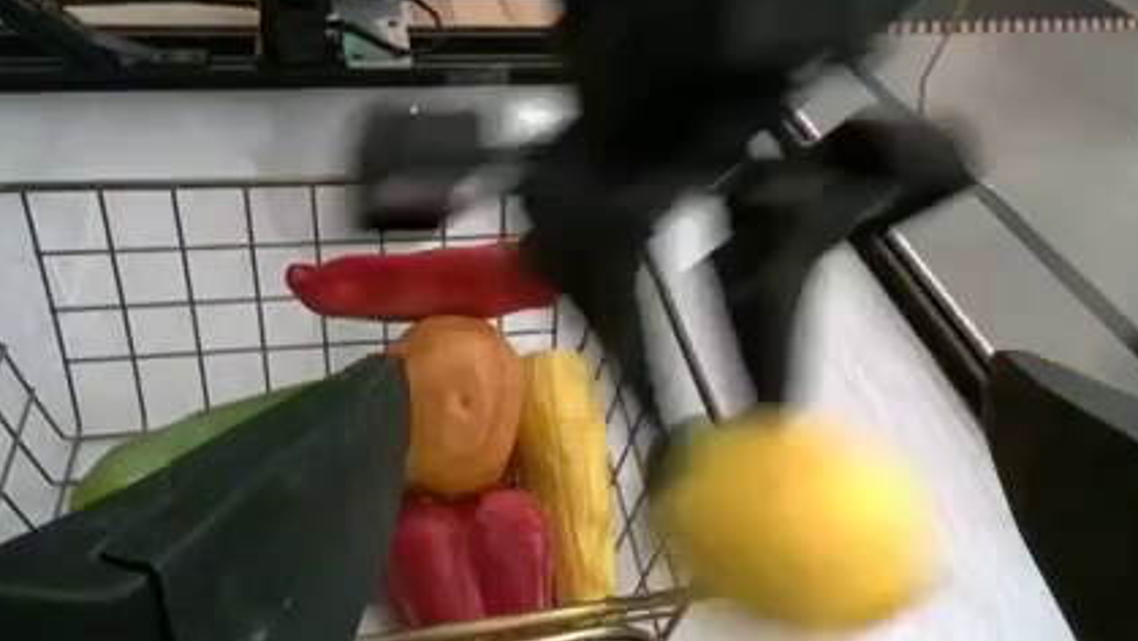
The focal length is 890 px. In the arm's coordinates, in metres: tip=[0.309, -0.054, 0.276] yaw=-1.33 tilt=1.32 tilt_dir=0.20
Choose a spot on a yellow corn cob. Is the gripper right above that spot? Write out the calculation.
Yellow corn cob: pixel (560, 438)
Going straight down, the gripper lands: below the image
Offset right in the image ≈ -0.007 m
Offset up in the image ≈ 0.179 m
Image right, in the arm's axes = (cos(yaw), sin(yaw)) = (cos(-1.33), sin(-1.33)) = (0.238, -0.971)
Image up, in the arm's axes = (-sin(yaw), cos(yaw)) = (0.971, 0.238)
Move = offset right * image right + offset up * image up = -0.007 * (0.238, -0.971) + 0.179 * (0.971, 0.238) = (0.172, 0.049) m
New position = tip + move = (0.309, -0.054) + (0.172, 0.049) = (0.481, -0.005) m
Length of the move = sqrt(0.172^2 + 0.049^2) = 0.179 m
Lined up (within 0.02 m)? 0.179 >= 0.02, so no
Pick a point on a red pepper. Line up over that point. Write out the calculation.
Red pepper: pixel (471, 281)
Going straight down, the gripper lands: below the image
Offset right in the image ≈ -0.051 m
Offset up in the image ≈ 0.223 m
Image right, in the arm's axes = (cos(yaw), sin(yaw)) = (cos(-1.33), sin(-1.33)) = (0.238, -0.971)
Image up, in the arm's axes = (-sin(yaw), cos(yaw)) = (0.971, 0.238)
Move = offset right * image right + offset up * image up = -0.051 * (0.238, -0.971) + 0.223 * (0.971, 0.238) = (0.204, 0.103) m
New position = tip + move = (0.309, -0.054) + (0.204, 0.103) = (0.513, 0.049) m
Length of the move = sqrt(0.204^2 + 0.103^2) = 0.229 m
Lined up before the move (within 0.02 m)? 0.229 >= 0.02, so no
